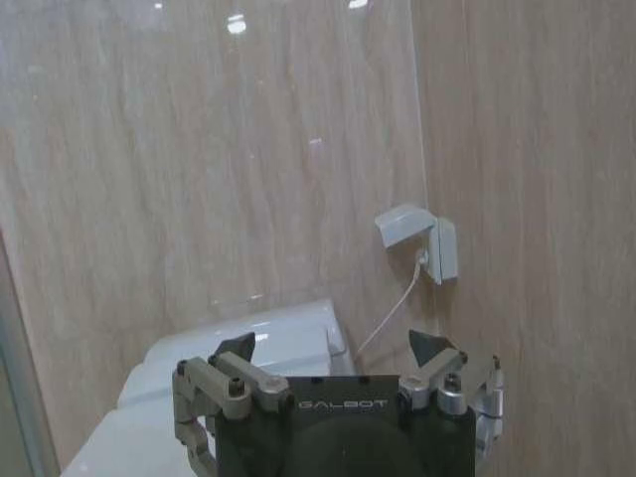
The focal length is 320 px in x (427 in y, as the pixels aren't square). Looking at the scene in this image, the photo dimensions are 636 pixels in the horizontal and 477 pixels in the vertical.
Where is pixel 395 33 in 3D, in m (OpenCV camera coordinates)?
(0.175, -0.373, 0.761)

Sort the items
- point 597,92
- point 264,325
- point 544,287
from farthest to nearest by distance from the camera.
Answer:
point 264,325 > point 544,287 > point 597,92

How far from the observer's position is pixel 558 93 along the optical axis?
1.239 ft

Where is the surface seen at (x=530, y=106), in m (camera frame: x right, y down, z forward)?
(0.277, -0.135, 0.424)

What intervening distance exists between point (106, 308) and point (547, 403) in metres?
0.889

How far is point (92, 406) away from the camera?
2.659 feet

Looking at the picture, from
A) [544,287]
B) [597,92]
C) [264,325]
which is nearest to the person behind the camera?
[597,92]

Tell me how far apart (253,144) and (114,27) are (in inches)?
14.20

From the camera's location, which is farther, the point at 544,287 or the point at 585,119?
the point at 544,287

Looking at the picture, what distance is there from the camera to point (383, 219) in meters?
0.694

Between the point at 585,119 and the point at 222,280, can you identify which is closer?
the point at 585,119

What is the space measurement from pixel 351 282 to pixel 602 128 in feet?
1.735

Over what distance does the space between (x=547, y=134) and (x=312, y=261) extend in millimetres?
505

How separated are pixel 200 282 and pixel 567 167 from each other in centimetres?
71.1

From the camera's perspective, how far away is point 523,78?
43.2 cm

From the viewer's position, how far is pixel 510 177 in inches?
18.67

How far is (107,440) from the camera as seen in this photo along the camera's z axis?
18.20 inches

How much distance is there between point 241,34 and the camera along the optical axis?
2.426ft

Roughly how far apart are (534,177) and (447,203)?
0.810ft

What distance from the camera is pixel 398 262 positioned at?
782 mm

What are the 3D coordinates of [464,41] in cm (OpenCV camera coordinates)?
(25.1, -26.4, 56.1)

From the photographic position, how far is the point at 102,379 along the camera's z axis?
0.796 metres
